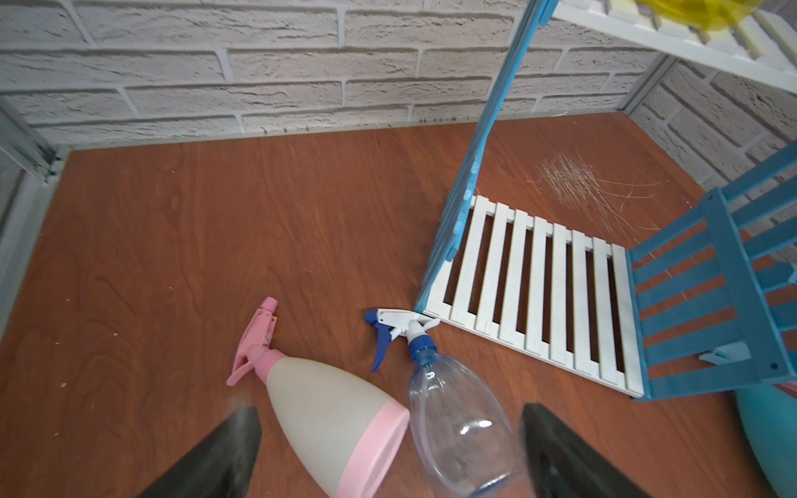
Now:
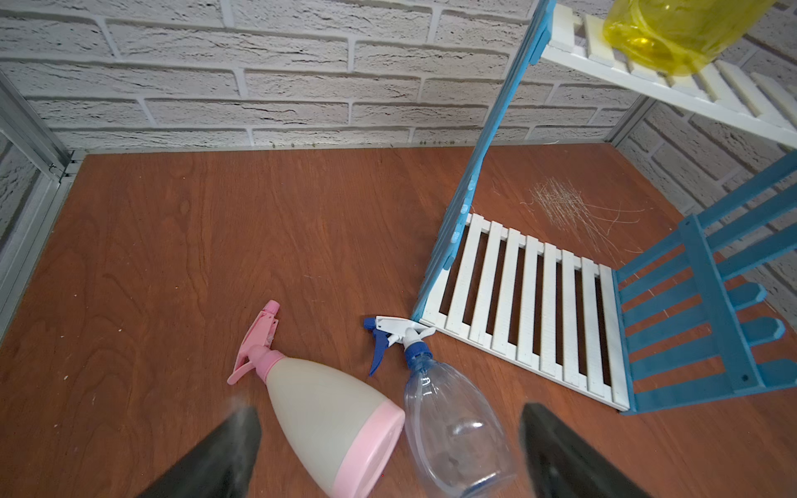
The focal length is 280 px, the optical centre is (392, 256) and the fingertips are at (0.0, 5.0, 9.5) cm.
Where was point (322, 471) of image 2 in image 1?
[325, 473]
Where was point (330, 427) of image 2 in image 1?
[332, 430]
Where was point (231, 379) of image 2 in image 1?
[230, 380]
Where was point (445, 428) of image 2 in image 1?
[451, 427]
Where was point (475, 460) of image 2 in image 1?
[483, 460]
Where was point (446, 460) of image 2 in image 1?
[453, 459]
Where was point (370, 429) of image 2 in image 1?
[374, 430]
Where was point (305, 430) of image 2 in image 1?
[307, 431]
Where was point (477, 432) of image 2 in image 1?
[485, 432]
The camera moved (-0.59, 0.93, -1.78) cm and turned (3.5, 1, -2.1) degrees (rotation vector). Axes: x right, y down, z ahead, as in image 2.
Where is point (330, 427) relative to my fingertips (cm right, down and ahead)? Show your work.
Match in image 1: (332, 430)
Lens distortion: small
Without the rotation = (332, 430) rotated by (-3.5, -1, 2.1) degrees = (317, 453)
Parallax in y = 453 - 427 = 26 px
Pixels from centre = 453 - 256 = 197 px
Depth = (focal length × move down - pixels from centre × move ahead) / parallax = (280 × 0.93 - 197 × (-1.78)) / 26 = (260.4 - (-350.66)) / 26 = 611.06 / 26 = 23.5 cm
Right of the camera ≈ -5.1 cm
Down from the camera ≈ 13.4 cm
Offset = (right, down, depth) - fingertips = (-5.1, 13.4, 23.5) - (0.0, 5.0, 9.5) = (-5.1, 8.4, 14.0) cm
Between the fingers? no
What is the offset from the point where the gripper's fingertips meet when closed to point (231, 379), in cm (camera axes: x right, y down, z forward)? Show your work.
Match in image 1: (230, 380)
Lens distortion: small
Without the rotation = (230, 380) rotated by (-3.5, -1, 2.1) degrees = (214, 396)
Parallax in x = 214 - 231 = -17 px
Pixels from centre = 214 - 392 = -178 px
Depth = (focal length × move right - pixels from centre × move ahead) / parallax = (280 × (-0.59) - (-178) × (-1.78)) / (-17) = (-165.2 - 316.84) / (-17) = -482.04 / (-17) = 28.4 cm
Right of the camera ≈ -16.3 cm
Down from the camera ≈ 11.6 cm
Offset = (right, down, depth) - fingertips = (-16.3, 11.6, 28.4) - (0.0, 5.0, 9.5) = (-16.3, 6.6, 18.9) cm
Between the fingers? no
